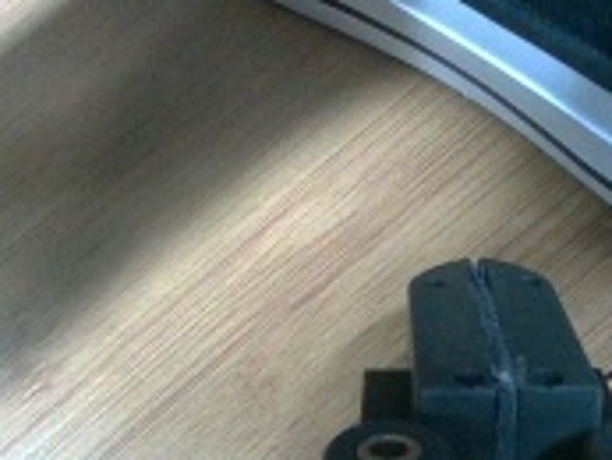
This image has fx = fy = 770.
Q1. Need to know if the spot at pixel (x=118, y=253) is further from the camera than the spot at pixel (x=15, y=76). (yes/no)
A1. no

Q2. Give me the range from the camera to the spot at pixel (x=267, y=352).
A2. The camera is 123 millimetres from the spot at pixel (x=267, y=352).

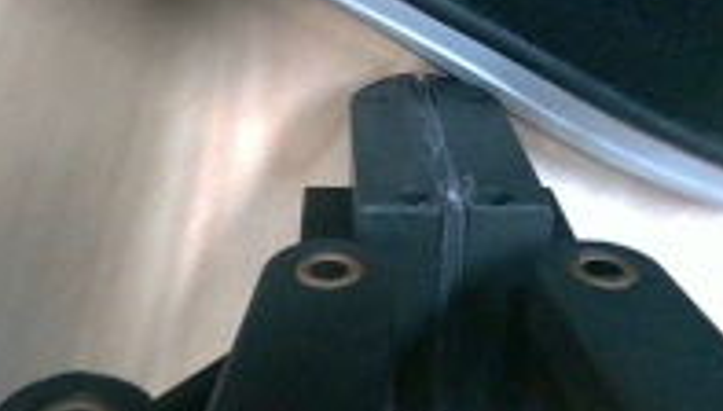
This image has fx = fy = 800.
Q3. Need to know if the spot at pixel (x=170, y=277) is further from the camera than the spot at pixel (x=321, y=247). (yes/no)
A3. yes

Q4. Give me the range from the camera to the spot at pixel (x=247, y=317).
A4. The camera is 68 millimetres from the spot at pixel (x=247, y=317).

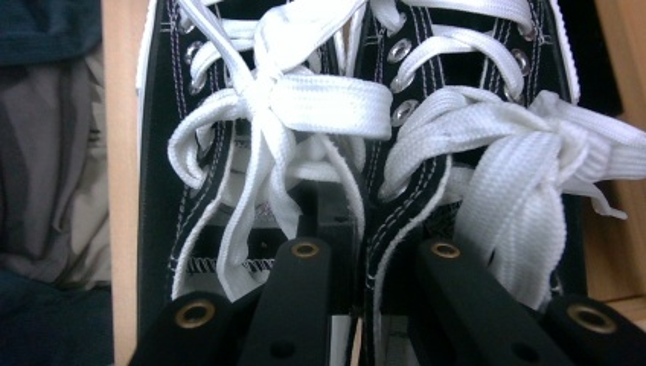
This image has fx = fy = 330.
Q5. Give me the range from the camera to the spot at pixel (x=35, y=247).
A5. The camera is 334 millimetres from the spot at pixel (x=35, y=247).

